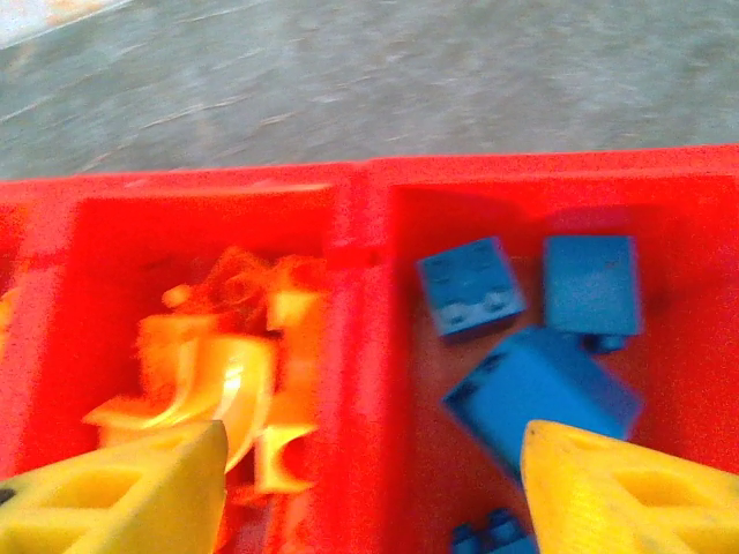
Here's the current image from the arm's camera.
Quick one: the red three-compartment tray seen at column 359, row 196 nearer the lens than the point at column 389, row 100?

Yes.

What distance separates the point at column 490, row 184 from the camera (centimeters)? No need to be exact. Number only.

14

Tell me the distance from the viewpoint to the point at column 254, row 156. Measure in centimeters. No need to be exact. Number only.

26

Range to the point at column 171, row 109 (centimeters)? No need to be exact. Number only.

28

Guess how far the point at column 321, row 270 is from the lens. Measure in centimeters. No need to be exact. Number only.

18

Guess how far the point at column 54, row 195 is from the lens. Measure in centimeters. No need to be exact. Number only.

17

